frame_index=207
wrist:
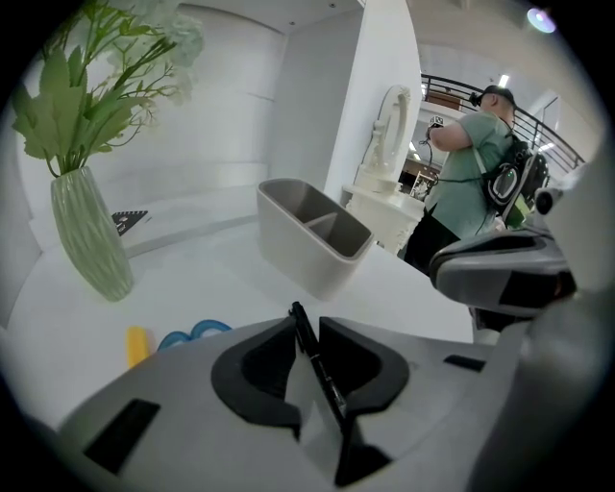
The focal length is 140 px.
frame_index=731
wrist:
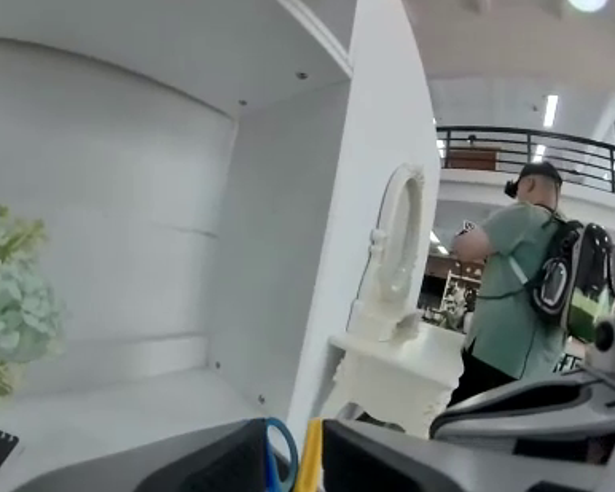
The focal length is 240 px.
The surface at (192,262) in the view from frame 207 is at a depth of 150 mm.
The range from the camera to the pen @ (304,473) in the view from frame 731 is 136 mm.
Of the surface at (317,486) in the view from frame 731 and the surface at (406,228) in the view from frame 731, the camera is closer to the surface at (317,486) in the view from frame 731.
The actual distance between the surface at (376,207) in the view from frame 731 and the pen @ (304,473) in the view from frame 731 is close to 1004 mm.
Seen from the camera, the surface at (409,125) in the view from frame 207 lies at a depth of 1097 mm.
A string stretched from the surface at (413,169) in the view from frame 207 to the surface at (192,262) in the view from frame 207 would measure 6512 mm.
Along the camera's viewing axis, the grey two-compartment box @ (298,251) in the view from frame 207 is 132 mm out.
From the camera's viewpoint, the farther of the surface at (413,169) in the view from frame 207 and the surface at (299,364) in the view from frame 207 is the surface at (413,169) in the view from frame 207.
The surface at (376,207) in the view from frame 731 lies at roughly 1032 mm from the camera.
